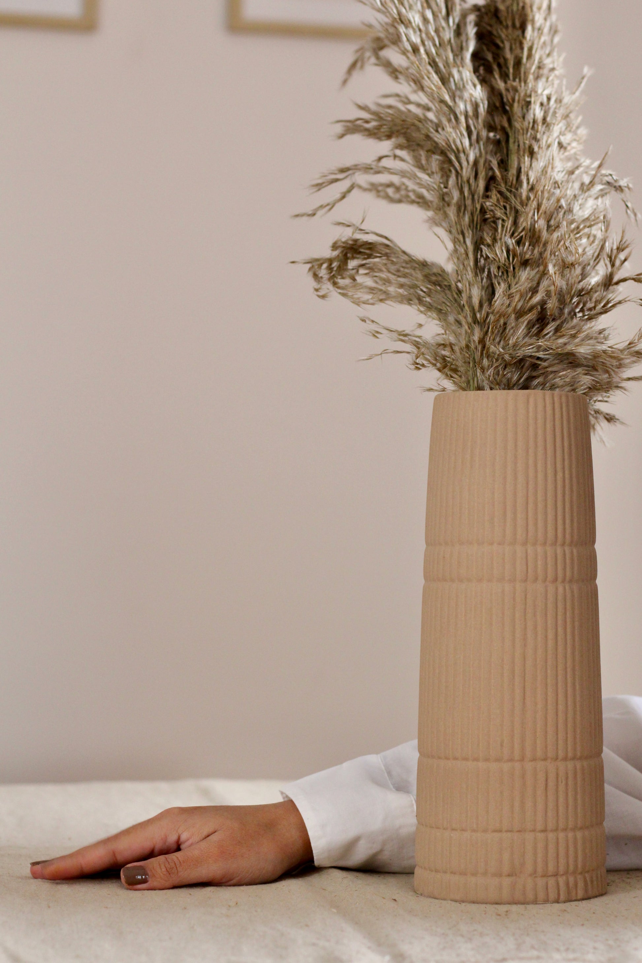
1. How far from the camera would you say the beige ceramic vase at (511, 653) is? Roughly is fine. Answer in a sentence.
The camera is separated from the beige ceramic vase at (511, 653) by 32 inches.
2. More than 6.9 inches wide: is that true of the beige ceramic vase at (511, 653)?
no
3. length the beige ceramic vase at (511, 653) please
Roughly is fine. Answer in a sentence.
A ruler laid along the beige ceramic vase at (511, 653) would read about 12 inches.
